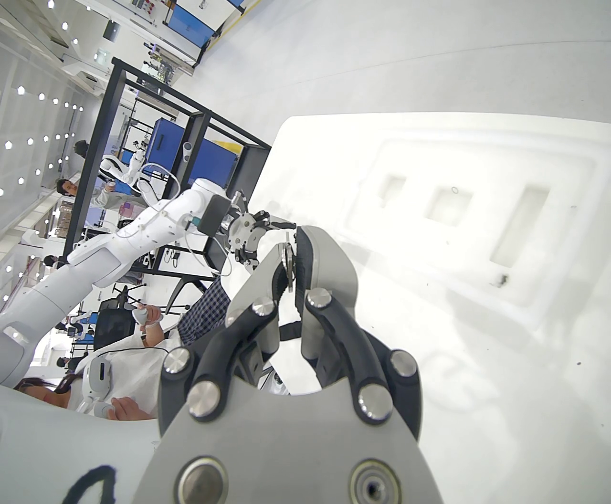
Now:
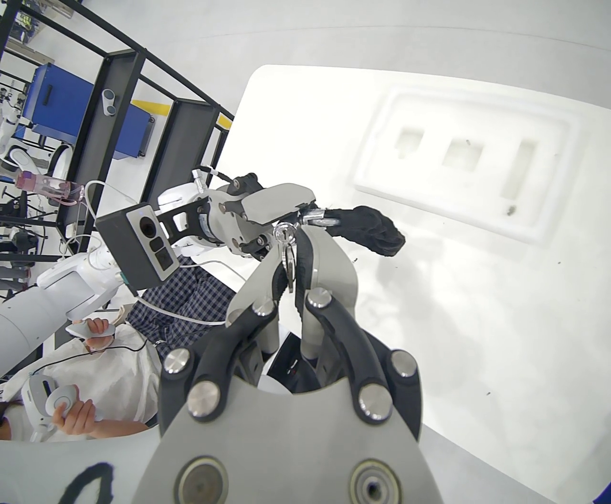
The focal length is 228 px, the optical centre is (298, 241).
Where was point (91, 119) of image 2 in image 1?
[178, 164]
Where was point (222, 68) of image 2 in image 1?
[292, 112]
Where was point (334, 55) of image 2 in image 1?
[390, 89]
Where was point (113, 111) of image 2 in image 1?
[187, 159]
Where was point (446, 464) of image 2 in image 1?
out of view
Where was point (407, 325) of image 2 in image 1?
hidden
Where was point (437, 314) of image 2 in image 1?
hidden
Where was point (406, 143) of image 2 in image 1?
[389, 190]
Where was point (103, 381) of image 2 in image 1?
[143, 373]
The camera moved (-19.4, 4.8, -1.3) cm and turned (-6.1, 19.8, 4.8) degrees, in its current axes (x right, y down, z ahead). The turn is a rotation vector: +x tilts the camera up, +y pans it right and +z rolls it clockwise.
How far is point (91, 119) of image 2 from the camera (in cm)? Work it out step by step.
In image 1: (178, 164)
Lens distortion: too large to triangulate
Estimated depth ≈ 86.9 cm
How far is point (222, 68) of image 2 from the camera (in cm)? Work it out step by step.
In image 1: (292, 112)
Lens distortion: too large to triangulate
Estimated depth ≈ 161.0 cm
